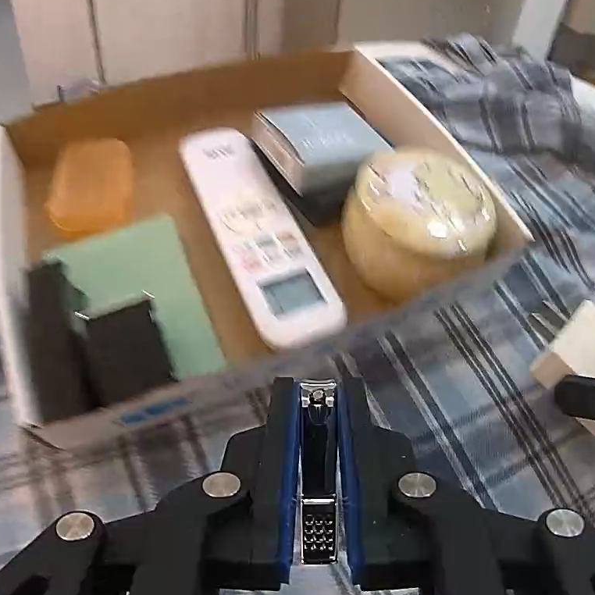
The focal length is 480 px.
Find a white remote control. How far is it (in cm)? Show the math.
Location: (259, 240)
Opposite edges: (222, 255), (294, 217)
Apparent size = √((294 − 222)² + (255 − 217)²) = 81 px
True size ≈ 4.1 cm
Depth = focal length × true size / apparent size = 480 × 4.1 / 81 = 24.3 cm
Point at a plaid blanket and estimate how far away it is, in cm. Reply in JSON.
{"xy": [591, 240], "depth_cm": 27.0}
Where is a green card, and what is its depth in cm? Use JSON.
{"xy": [146, 279], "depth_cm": 21.5}
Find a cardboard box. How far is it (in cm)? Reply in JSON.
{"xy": [244, 333], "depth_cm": 21.2}
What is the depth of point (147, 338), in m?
0.17
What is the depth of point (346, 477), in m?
0.09
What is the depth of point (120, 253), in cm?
22.0
